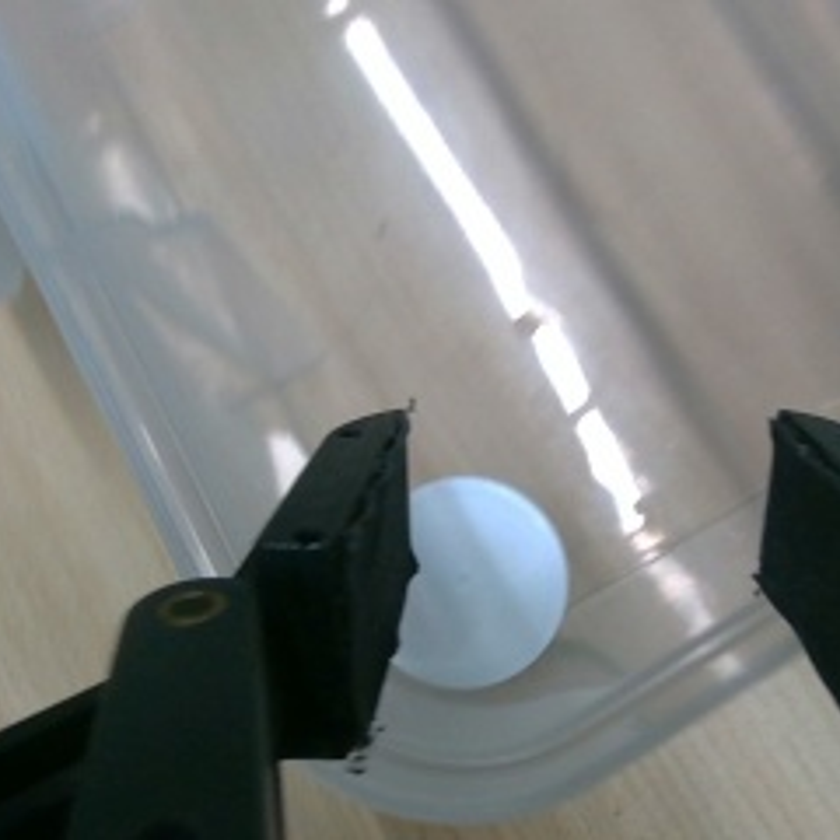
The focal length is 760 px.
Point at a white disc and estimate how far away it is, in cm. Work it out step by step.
Location: (484, 596)
Endpoints: (473, 687), (495, 485)
Span in pixels = sqrt((495 - 473)^2 + (687 - 485)^2) = 203 px
Physical span ≈ 5.2 cm
Distance from the camera = focal length * physical span / span in pixels = 760 * 5.2 / 203 = 19.5 cm
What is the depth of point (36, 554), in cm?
20.0
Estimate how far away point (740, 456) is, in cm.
21.0
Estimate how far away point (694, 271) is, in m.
0.22
